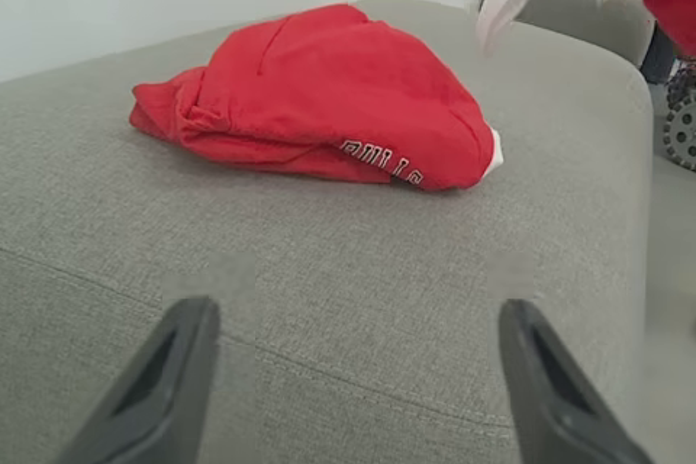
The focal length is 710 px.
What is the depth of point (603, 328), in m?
0.411
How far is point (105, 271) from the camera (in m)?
0.379
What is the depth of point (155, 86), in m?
0.455
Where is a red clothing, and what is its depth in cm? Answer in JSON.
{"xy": [325, 99], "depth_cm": 43.9}
